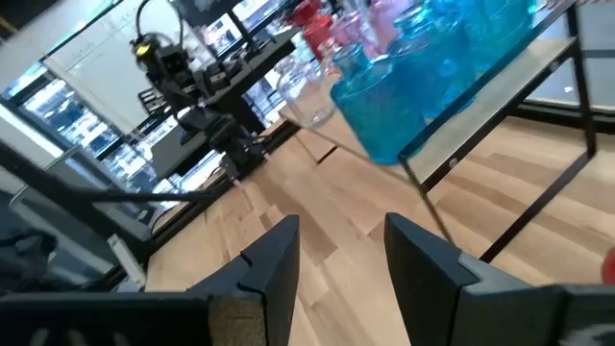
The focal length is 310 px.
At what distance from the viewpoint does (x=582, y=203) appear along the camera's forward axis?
12.47 inches

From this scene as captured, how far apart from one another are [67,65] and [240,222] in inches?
119.57

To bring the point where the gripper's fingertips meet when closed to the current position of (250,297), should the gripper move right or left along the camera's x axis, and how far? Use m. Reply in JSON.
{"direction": "left", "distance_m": 0.022}

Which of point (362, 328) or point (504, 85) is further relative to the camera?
point (362, 328)

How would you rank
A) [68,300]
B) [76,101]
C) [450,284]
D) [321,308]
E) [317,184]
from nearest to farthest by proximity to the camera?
1. [68,300]
2. [450,284]
3. [321,308]
4. [317,184]
5. [76,101]

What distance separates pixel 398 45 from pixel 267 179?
1.759ft

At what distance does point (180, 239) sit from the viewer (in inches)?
31.48

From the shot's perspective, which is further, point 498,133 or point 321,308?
point 498,133

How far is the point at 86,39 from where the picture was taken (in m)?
2.665

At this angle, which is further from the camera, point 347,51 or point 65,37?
point 65,37

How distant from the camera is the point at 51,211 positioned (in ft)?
5.061

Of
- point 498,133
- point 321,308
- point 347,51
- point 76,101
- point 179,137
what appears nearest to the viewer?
point 347,51

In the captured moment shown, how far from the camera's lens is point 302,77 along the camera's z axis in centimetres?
42.6

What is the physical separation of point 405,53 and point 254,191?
22.20 inches

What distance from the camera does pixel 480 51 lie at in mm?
275

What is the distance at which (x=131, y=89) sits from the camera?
2902 mm

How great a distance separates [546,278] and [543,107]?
9.70 inches

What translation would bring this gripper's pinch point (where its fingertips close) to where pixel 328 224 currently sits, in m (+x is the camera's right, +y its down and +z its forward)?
(0.012, 0.066, 0.409)

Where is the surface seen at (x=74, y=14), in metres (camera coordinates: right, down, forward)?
(-2.023, -1.337, 2.603)

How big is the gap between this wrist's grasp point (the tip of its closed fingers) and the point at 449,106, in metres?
0.186

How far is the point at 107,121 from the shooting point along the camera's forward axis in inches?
116.82

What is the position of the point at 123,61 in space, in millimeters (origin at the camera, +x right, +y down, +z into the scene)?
(-1723, -1015, 2790)

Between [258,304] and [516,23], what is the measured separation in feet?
1.086

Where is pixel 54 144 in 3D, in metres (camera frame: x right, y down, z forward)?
(-2.414, -0.268, 2.865)

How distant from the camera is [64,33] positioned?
2636 mm

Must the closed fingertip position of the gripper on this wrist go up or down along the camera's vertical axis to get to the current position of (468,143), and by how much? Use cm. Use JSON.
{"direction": "up", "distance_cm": 4.4}

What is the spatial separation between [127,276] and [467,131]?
2.934 ft
